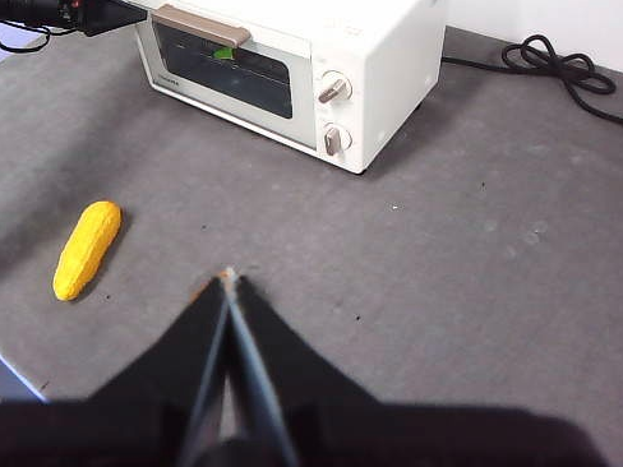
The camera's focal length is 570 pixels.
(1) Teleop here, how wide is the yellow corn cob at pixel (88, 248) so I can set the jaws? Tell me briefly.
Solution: Maybe 1.9 inches.
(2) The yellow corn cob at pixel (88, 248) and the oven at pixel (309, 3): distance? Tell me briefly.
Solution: About 14.6 inches.
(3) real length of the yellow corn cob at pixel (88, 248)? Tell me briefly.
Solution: About 5.1 inches, I think.
